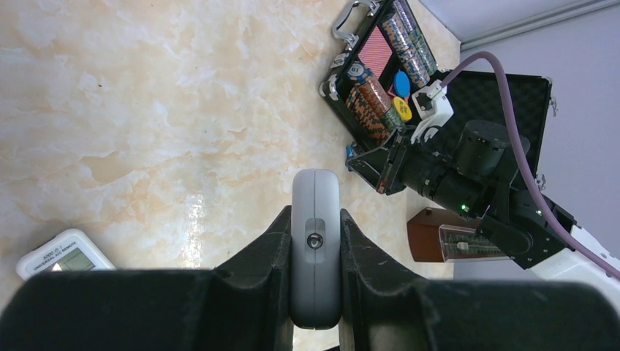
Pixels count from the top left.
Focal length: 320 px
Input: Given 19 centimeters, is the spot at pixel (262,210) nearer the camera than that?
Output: no
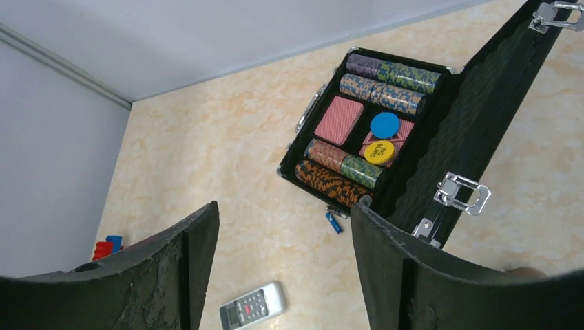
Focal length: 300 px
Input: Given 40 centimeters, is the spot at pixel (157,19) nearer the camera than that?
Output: no
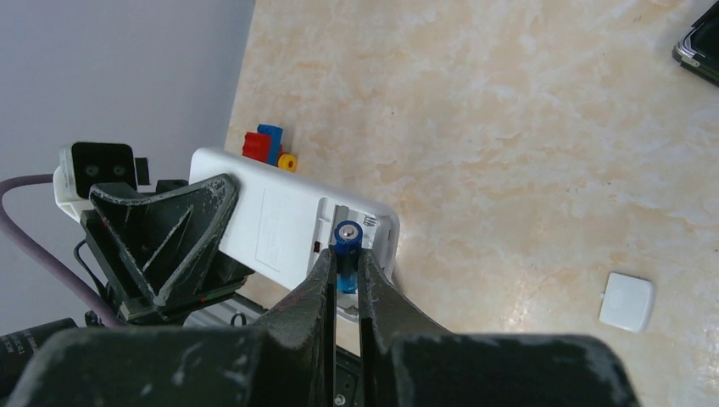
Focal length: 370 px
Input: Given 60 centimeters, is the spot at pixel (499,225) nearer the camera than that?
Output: yes
